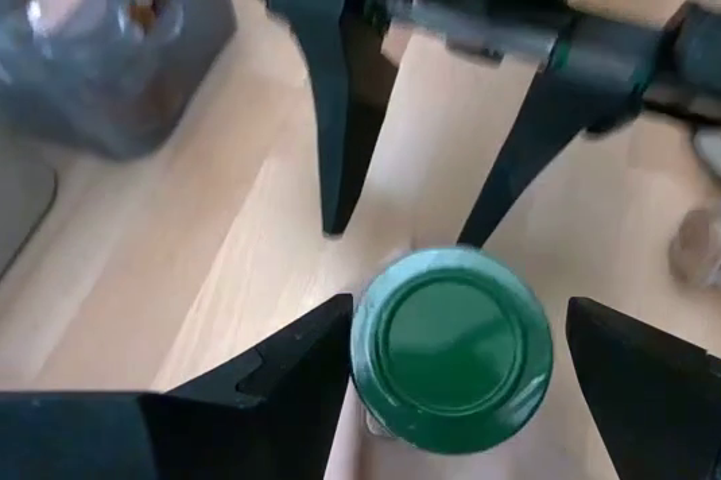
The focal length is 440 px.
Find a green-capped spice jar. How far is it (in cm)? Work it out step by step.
Pixel: (450, 336)
Endpoints: (451, 248), (451, 453)
Span in the image = 453 - 248 = 205 px
Actual span ≈ 4.1 cm
Distance from the camera = focal length * actual span / span in the image = 440 * 4.1 / 205 = 8.8 cm
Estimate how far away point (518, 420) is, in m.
0.086
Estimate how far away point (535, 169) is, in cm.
13.1
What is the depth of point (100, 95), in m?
0.193
